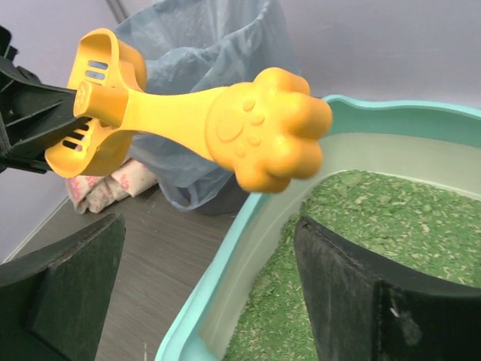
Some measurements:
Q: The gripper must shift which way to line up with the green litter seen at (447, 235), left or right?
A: right
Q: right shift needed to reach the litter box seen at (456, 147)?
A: yes
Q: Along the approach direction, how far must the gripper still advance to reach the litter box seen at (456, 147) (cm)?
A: 21.5
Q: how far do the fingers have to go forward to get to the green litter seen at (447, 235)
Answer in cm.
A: 13.4
